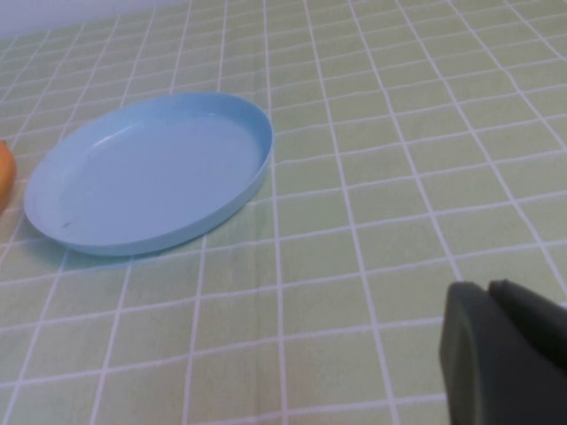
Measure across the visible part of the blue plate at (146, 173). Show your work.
True size ~ 18.0 cm
Edge pixels: (30, 223), (271, 129)
Apparent size = sqrt((271 - 30)**2 + (223 - 129)**2) = 259 px
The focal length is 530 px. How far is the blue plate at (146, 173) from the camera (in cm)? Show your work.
Distance = focal length * true size / apparent size = 530 * 18.0 / 259 = 36.8 cm
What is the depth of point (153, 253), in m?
0.34
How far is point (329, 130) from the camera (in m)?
0.41
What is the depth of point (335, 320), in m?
0.28
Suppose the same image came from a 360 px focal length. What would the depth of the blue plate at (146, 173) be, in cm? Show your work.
Distance = focal length * true size / apparent size = 360 * 18.0 / 259 = 25.0 cm
